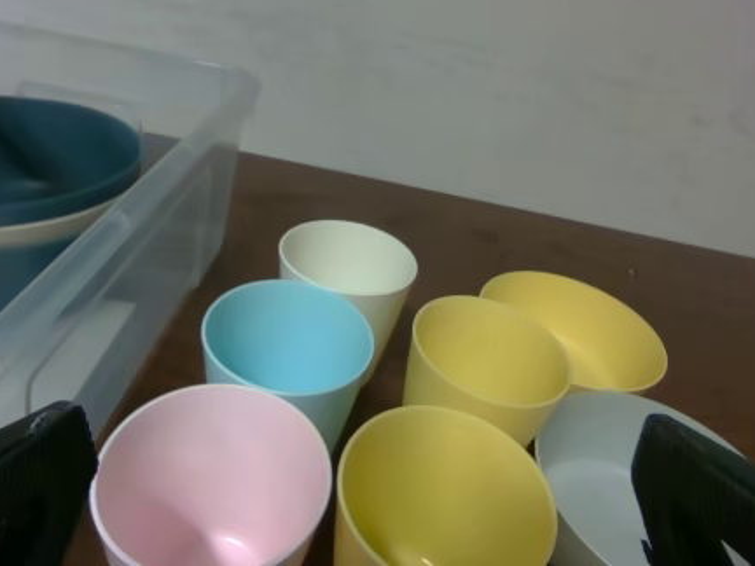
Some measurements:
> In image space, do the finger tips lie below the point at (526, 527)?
No.
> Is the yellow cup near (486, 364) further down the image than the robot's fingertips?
No.
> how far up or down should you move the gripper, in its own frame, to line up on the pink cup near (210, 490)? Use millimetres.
The gripper's vertical error to the pink cup near (210, 490), expressed in its own frame, is 120 millimetres down.
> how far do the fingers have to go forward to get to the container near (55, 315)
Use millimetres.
The container near (55, 315) is 77 millimetres ahead.
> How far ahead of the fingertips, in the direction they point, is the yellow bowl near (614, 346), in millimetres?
About 257 millimetres.
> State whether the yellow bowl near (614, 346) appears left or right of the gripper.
Right, judging by the image.
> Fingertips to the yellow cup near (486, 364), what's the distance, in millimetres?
That's about 230 millimetres.
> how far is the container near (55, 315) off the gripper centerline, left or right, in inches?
3.6 inches left to line up with the container near (55, 315).
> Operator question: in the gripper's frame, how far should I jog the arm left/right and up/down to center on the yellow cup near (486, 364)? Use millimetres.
The in-plane displacement from the gripper axis to the yellow cup near (486, 364) amounts to 71 millimetres right and 115 millimetres down.
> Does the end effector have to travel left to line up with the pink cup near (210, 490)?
Yes.
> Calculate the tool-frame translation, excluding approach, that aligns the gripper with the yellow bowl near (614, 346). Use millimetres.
To line the gripper up with the yellow bowl near (614, 346) in its own frame, it should move 177 millimetres right and 152 millimetres down.
